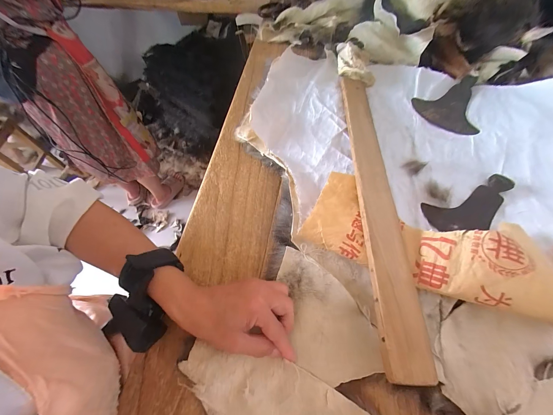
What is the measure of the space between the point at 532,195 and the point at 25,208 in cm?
64.9

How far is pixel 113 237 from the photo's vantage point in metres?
0.259

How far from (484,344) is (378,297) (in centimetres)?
12.5

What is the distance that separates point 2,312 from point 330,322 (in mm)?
280

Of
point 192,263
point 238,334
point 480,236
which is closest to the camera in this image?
point 238,334

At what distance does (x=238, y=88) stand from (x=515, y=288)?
1.731 feet

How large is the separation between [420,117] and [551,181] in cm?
22.1

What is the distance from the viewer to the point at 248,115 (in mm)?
460

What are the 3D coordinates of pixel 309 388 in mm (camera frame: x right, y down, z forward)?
(32, 179, 235)

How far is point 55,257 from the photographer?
0.837 ft

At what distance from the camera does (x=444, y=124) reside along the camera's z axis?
44.8 cm

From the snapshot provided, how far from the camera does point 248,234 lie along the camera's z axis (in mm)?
331

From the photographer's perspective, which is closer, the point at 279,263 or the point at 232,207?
the point at 279,263

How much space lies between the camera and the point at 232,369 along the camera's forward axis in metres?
0.237

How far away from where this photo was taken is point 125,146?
1.039 m

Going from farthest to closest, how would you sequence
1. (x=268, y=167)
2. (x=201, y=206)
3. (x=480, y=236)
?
1. (x=268, y=167)
2. (x=201, y=206)
3. (x=480, y=236)

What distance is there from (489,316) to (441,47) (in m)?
0.596

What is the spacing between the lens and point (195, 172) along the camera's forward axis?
1.517 meters

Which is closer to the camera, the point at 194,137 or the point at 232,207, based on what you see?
the point at 232,207

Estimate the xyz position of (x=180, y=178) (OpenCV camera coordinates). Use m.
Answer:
(-0.609, -0.184, 1.505)

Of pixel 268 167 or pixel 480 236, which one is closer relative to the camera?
pixel 480 236

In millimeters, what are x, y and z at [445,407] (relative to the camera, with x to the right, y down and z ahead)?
(164, 194, 230)

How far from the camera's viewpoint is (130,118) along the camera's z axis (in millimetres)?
1014
